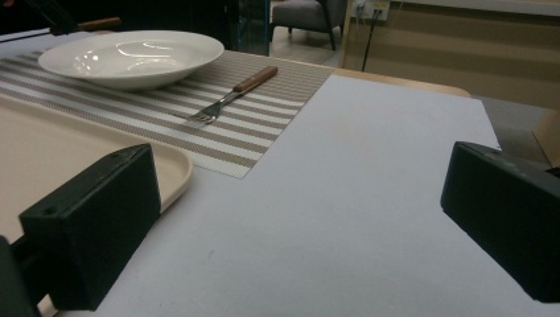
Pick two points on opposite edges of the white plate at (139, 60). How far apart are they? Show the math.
True size ≈ 19.3 cm
Edges: (38, 60), (213, 60)
Size in the image = 213 - 38 = 175 px
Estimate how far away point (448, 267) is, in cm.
16.0
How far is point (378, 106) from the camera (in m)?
0.34
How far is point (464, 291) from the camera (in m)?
0.15
